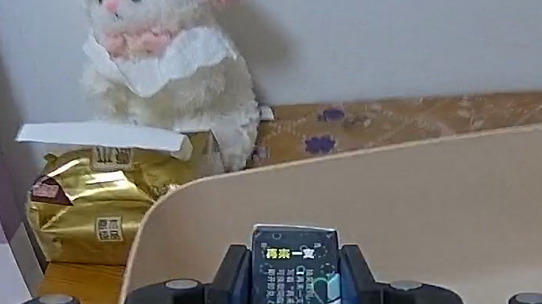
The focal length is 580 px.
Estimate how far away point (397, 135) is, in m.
0.557
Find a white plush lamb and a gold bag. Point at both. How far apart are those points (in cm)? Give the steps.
White plush lamb: at (162, 66), depth ≈ 45.5 cm
Gold bag: at (89, 203), depth ≈ 41.2 cm
Gap in the image plane ≈ 11.5 cm
Depth gap = 45.5 − 41.2 = 4.3 cm
Total distance = √(gap in the image plane² + depth gap²) = √(11.5² + 4.3²) = 12.3 cm
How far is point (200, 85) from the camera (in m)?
0.467
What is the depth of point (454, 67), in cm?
60.2
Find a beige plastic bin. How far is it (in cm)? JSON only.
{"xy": [490, 217], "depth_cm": 34.6}
